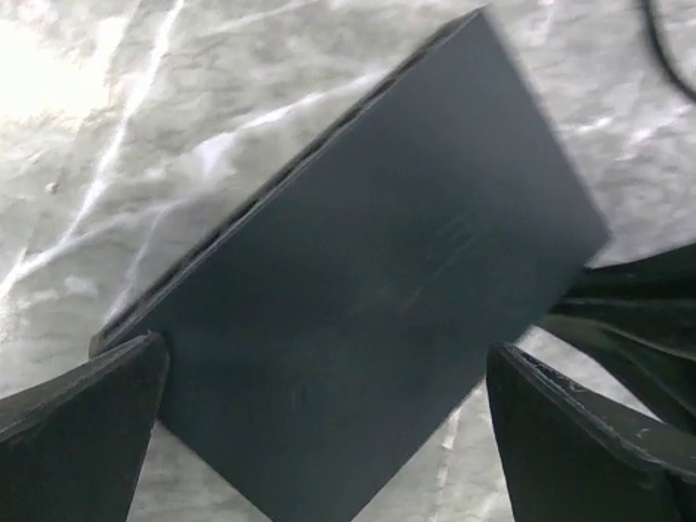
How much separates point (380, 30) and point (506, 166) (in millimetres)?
62

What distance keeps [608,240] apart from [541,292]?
0.035 m

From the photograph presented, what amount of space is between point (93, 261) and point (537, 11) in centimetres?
18.2

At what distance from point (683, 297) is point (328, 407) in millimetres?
113

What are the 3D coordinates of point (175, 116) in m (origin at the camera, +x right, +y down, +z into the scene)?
(-0.052, -0.044, 0.176)

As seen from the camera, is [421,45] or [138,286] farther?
[421,45]

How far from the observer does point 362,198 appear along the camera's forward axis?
0.175m

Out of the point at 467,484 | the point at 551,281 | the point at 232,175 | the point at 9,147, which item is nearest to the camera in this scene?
the point at 9,147

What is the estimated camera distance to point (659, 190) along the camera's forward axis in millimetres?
260

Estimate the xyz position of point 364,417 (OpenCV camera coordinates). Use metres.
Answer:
(0.005, 0.051, 0.187)

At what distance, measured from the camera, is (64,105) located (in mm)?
164

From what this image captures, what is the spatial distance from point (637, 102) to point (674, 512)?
8.83 inches

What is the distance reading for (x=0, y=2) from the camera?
0.155m

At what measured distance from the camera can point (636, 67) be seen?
24.5 cm

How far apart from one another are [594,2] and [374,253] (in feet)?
0.473

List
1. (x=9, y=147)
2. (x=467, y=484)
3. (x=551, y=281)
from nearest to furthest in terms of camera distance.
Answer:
(x=9, y=147) < (x=551, y=281) < (x=467, y=484)

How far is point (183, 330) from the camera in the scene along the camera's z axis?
161mm

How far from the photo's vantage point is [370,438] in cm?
18.8

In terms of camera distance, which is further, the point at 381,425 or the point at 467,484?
the point at 467,484

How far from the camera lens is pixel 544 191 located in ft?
0.663

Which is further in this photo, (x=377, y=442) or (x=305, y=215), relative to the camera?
(x=377, y=442)

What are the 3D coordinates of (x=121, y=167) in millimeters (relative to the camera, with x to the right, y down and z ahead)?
(-67, -28, 172)

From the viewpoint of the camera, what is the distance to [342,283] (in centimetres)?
17.6
